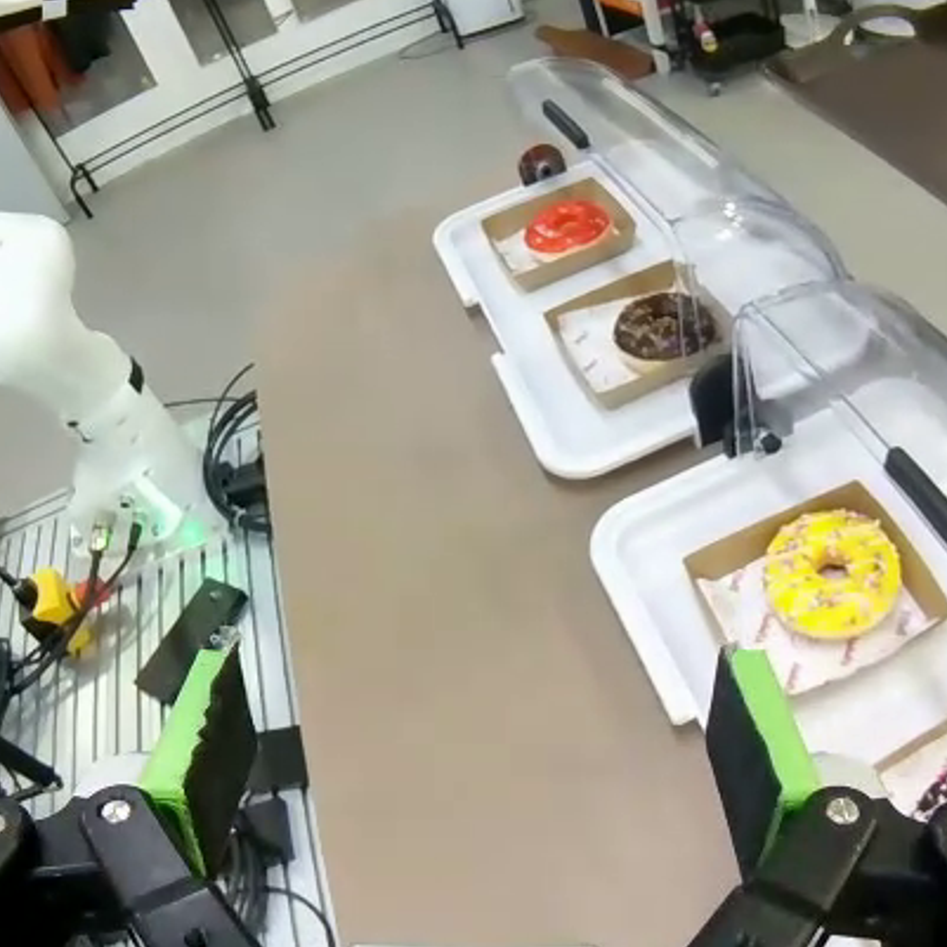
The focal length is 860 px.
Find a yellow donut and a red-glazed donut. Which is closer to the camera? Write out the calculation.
Yellow donut: pixel (830, 563), depth ~ 52.5 cm
Red-glazed donut: pixel (567, 225), depth ~ 88.9 cm
Compare the depths: 52.5 < 88.9
Closer: yellow donut
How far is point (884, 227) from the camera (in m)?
2.084
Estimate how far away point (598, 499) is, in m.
0.665
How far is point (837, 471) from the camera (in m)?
0.585
